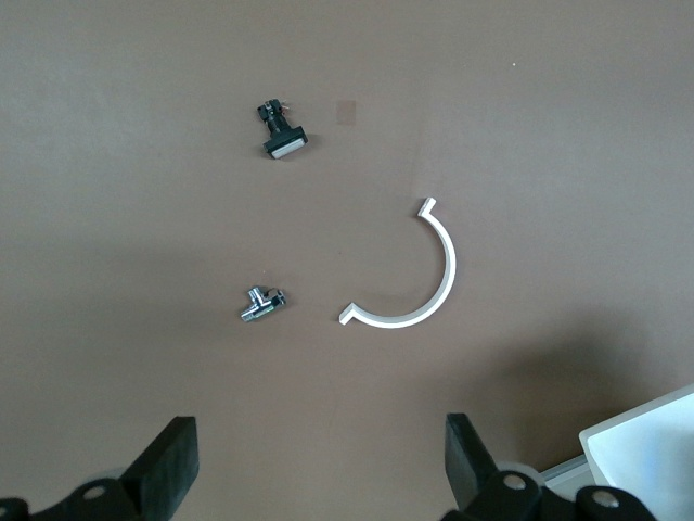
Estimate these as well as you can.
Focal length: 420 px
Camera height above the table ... 542 millimeters
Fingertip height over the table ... 389 millimeters
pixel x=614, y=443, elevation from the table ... 217 millimeters
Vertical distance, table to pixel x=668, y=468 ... 215 millimeters
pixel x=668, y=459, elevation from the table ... 215 millimeters
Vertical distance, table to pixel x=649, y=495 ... 215 millimeters
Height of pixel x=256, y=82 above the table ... 0 millimeters
